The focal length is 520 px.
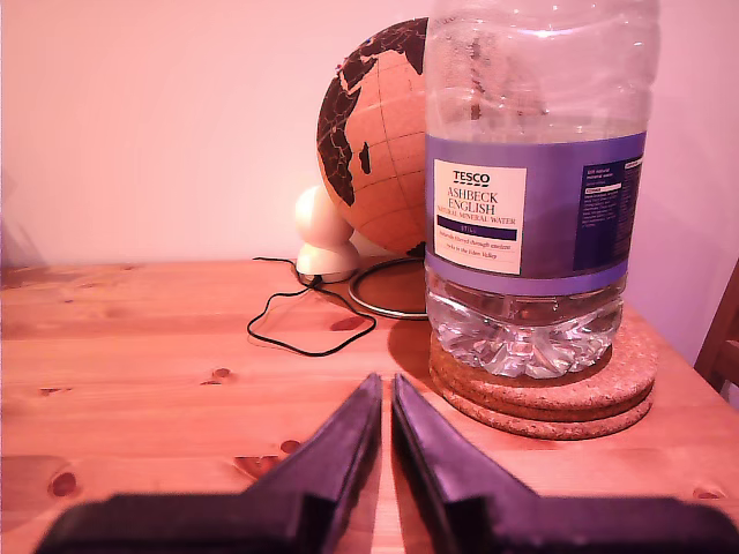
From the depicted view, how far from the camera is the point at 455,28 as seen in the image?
325 mm

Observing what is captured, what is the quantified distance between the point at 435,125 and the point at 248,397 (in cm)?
26.9

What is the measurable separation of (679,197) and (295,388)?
525mm

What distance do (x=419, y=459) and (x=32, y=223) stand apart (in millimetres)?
813

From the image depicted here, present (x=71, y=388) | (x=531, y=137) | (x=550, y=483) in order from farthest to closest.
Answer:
(x=71, y=388)
(x=550, y=483)
(x=531, y=137)

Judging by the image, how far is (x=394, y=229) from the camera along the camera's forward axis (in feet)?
1.58

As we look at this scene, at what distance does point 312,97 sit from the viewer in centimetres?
67.7

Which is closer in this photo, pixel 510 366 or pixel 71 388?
pixel 510 366

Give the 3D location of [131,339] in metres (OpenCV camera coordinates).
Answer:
(-0.251, 0.066, 0.540)

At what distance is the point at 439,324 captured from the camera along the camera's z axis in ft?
1.34

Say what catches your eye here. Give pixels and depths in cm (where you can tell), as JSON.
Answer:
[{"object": "water bottle", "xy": [534, 186]}, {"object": "globe", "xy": [375, 149], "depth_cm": 43.5}]

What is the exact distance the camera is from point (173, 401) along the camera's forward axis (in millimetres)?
440

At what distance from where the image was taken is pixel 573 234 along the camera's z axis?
0.34 meters

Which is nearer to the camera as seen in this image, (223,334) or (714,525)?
(714,525)

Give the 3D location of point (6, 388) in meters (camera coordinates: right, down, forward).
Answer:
(-0.317, 0.097, 0.451)

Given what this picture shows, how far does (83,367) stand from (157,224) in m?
0.30

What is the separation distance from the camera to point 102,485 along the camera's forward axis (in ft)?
1.14

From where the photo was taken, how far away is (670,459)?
0.38 metres
